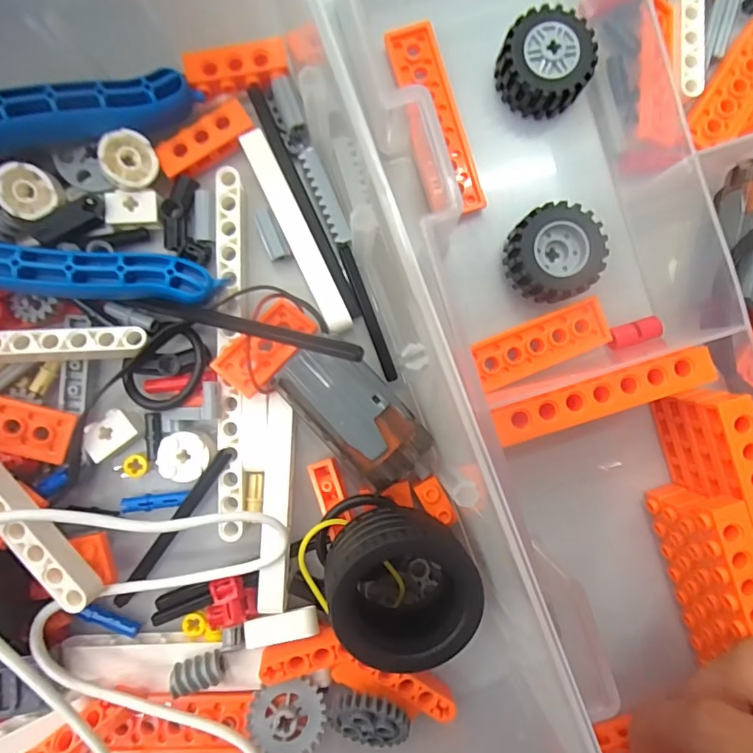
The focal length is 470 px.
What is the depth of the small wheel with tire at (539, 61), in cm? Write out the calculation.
Edges: (545, 4), (545, 119)
True size ~ 3.8 cm
Apparent size = 119 - 4 = 115 px
Distance = focal length * true size / apparent size = 470 * 3.8 / 115 = 15.5 cm
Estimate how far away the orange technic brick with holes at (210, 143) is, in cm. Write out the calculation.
Edges: (161, 170), (248, 113)
True size ~ 3.3 cm
Apparent size = sqrt((248 - 161)**2 + (170 - 113)**2) = 104 px
Distance = focal length * true size / apparent size = 470 * 3.3 / 104 = 14.9 cm
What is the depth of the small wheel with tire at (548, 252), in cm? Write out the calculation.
Edges: (502, 252), (609, 252)
True size ~ 3.5 cm
Apparent size = 609 - 502 = 107 px
Distance = focal length * true size / apparent size = 470 * 3.5 / 107 = 15.4 cm
